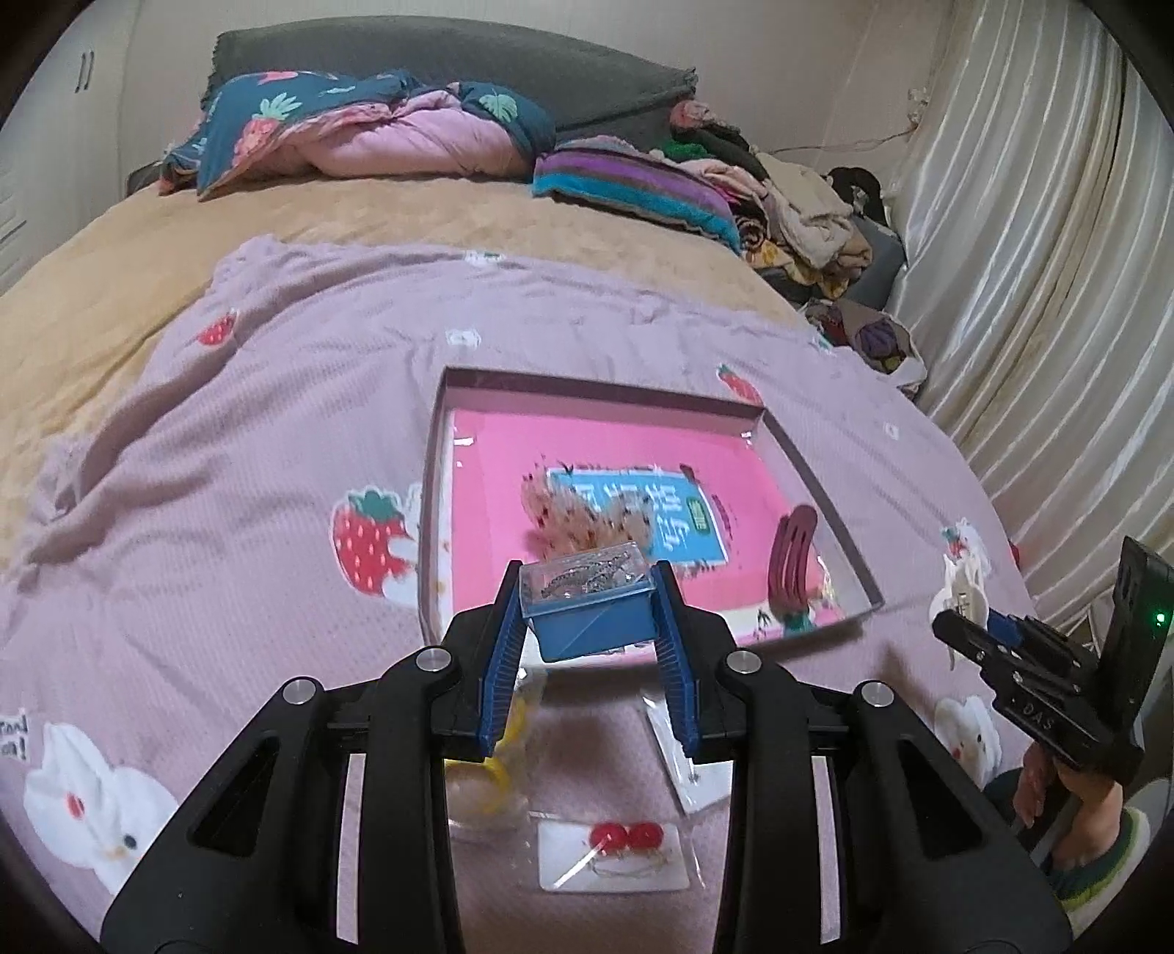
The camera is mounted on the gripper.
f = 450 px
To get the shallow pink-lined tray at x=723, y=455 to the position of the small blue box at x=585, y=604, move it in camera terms 0.127 m left, 0.042 m down and 0.304 m back.
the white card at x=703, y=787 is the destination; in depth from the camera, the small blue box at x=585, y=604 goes farther
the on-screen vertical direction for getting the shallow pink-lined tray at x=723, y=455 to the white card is down
